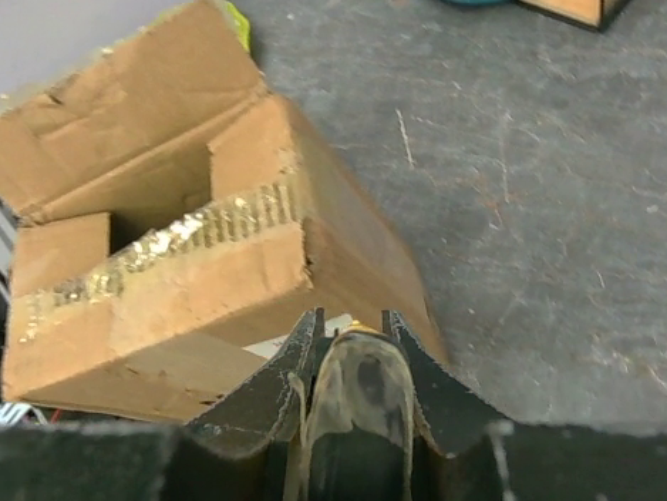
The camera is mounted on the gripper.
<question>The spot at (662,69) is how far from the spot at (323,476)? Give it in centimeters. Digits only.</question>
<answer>46.4</answer>
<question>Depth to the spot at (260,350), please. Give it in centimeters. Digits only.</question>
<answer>26.9</answer>
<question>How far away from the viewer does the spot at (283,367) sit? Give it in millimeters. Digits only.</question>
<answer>101</answer>
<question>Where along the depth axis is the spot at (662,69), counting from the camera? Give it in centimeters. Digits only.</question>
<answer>42.0</answer>
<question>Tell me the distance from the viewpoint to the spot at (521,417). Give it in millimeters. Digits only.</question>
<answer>368</answer>
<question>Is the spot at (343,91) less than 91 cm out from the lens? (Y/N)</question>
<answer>Y</answer>
